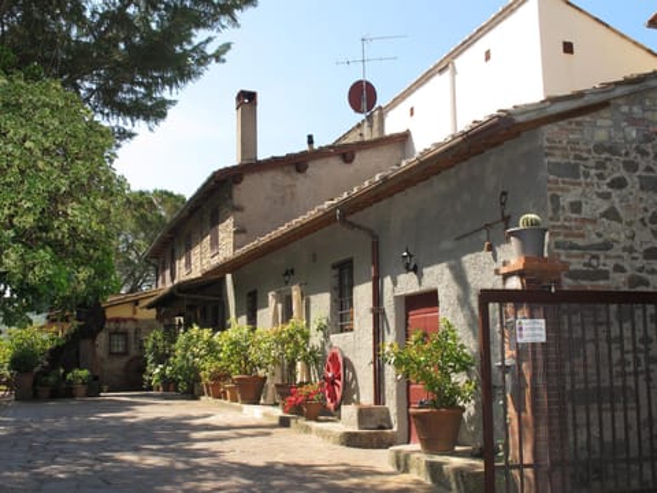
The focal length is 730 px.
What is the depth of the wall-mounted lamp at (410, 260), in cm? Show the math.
Edges: (406, 247), (416, 273)
True size ≈ 34.3 cm
Apparent size = √((416 - 406)² + (273 - 247)²) = 28 px
Distance from the camera = focal length · true size / apparent size = 730 · 34.3 / 28 = 894.2 cm
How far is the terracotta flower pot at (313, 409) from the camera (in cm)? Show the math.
Edges: (302, 409), (322, 409)
True size ≈ 30.5 cm
Apparent size = 322 - 302 = 20 px
Distance from the camera = focal length · true size / apparent size = 730 · 30.5 / 20 = 1113.2 cm
